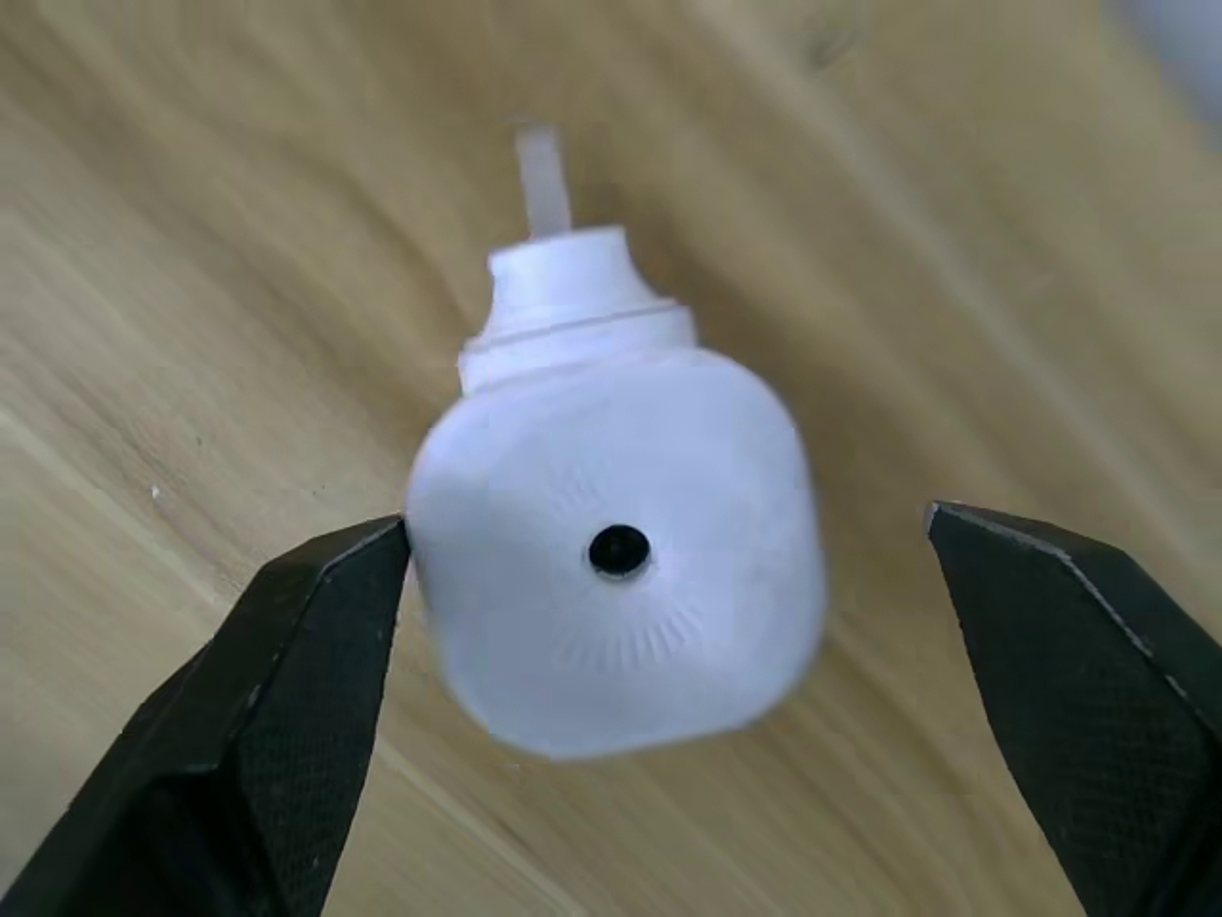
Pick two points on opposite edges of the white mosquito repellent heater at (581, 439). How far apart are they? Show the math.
Real size ~ 4.8 cm
Endpoints: (412, 475), (775, 399)
Size in pixels = sqrt((775 - 412)**2 + (475 - 399)**2) = 371 px
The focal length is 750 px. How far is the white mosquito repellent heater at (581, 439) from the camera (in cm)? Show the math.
Depth = focal length * real size / size in pixels = 750 * 4.8 / 371 = 9.7 cm
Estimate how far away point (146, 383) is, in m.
0.131
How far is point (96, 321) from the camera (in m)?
0.129
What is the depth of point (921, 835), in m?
0.156
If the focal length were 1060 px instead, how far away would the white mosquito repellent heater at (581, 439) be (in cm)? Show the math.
Depth = focal length * real size / size in pixels = 1060 * 4.8 / 371 = 13.7 cm
